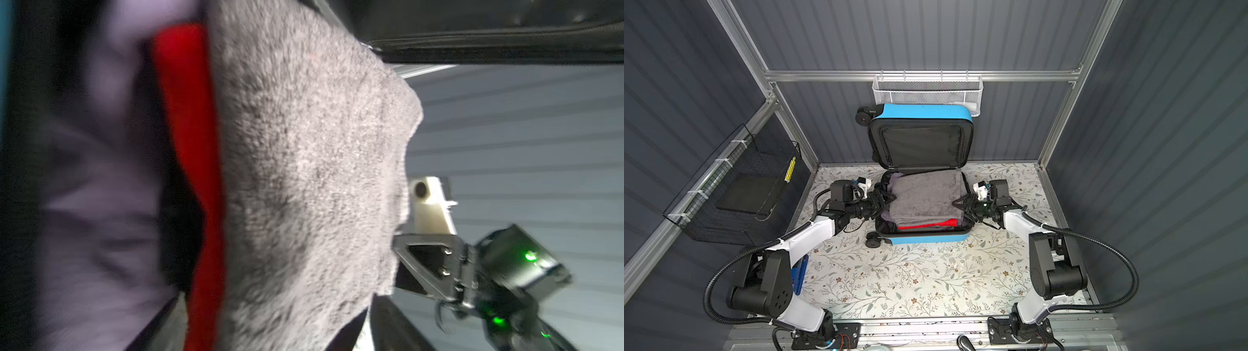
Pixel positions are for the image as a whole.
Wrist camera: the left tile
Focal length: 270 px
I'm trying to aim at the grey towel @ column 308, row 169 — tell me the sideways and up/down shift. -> 16 millimeters right, 29 millimeters up
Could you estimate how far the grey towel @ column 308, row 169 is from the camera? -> 123 millimeters
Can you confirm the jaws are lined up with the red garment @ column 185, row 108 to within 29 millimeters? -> no
